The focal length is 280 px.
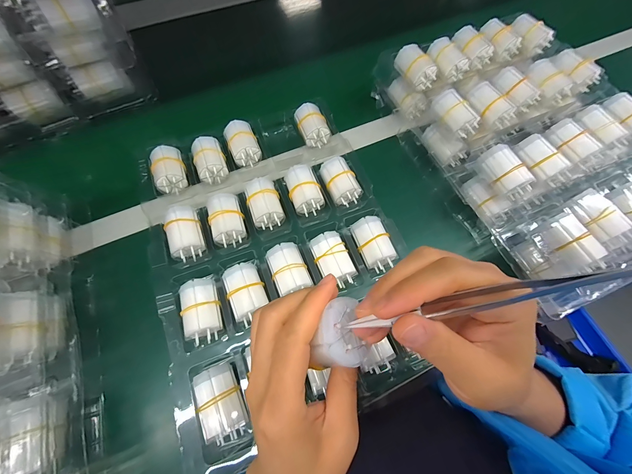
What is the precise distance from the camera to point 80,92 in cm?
39.2

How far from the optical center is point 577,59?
384 mm

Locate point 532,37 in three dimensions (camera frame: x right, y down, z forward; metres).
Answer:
(0.324, -0.297, 0.413)

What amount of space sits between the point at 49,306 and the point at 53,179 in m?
0.284

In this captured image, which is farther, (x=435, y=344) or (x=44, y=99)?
(x=44, y=99)

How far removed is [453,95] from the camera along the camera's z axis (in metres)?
0.356

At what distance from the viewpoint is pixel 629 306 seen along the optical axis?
1.167 m

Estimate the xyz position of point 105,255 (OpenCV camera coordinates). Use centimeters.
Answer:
(-27.0, 2.4, 35.5)

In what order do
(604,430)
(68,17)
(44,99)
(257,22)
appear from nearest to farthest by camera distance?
1. (604,430)
2. (68,17)
3. (44,99)
4. (257,22)

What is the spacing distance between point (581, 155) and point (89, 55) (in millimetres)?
641

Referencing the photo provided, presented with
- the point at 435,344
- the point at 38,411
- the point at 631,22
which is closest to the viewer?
the point at 435,344

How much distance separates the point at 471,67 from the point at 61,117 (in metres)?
0.615

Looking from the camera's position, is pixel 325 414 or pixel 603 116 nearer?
pixel 325 414

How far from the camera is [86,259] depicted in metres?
0.329

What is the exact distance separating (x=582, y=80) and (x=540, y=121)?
0.212ft

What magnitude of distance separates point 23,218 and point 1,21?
235mm

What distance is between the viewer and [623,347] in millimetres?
1230

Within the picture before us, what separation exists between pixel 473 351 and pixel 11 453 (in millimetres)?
323

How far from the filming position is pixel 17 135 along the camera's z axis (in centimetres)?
39.4

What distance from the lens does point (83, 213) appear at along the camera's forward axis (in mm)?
354

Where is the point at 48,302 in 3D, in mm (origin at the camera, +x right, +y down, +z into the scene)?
(-264, 65, 273)

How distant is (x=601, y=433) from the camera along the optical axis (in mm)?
202

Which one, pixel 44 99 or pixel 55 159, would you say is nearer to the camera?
pixel 44 99
